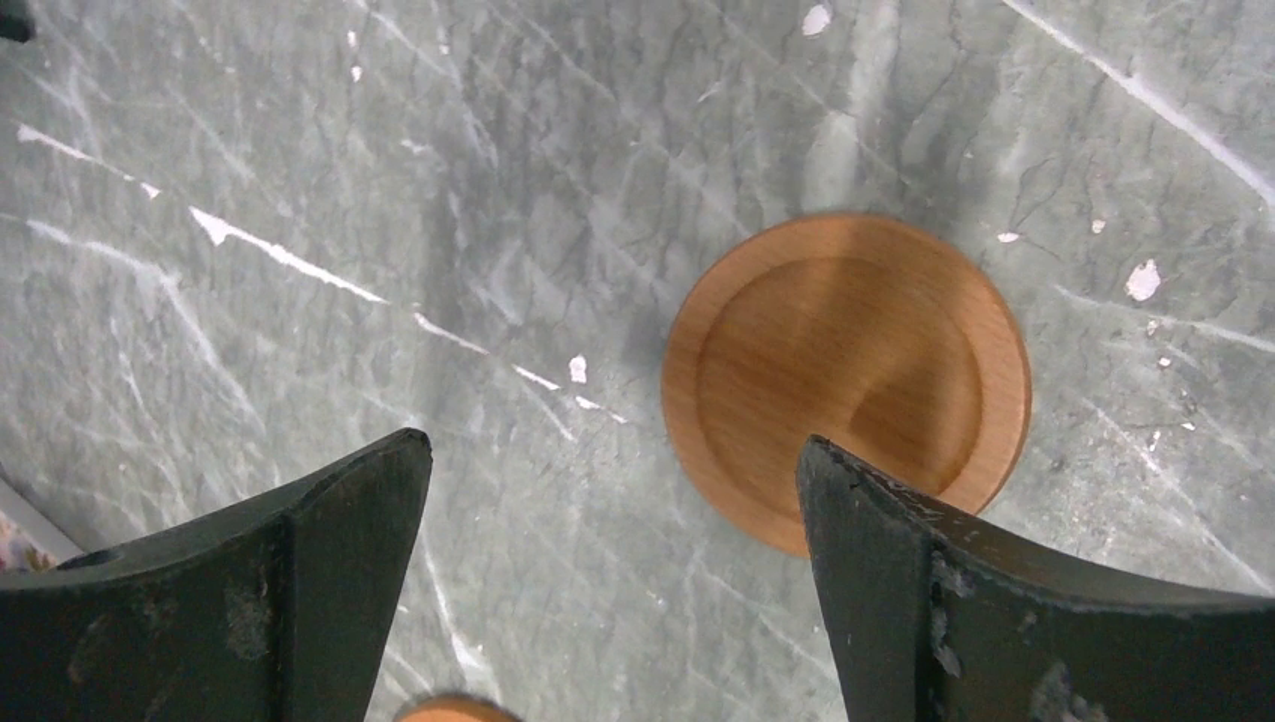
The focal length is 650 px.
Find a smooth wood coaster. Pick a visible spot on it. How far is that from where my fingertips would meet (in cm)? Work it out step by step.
Where the fingertips would meet: at (609, 441), depth: about 14.9 cm
Smooth wood coaster: at (847, 342), depth: about 16.2 cm
Forward = object depth - fingertip depth = 16.2 - 14.9 = 1.3 cm
Right of the fingertips: about 5.9 cm
Down from the fingertips: about -2.3 cm
Total distance = sqrt(forward^2 + right^2 + down^2) = sqrt(1.3^2 + 5.9^2 + (-2.3)^2) = 6.5 cm
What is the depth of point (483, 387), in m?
0.21
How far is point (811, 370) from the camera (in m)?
0.17
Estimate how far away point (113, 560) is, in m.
0.08
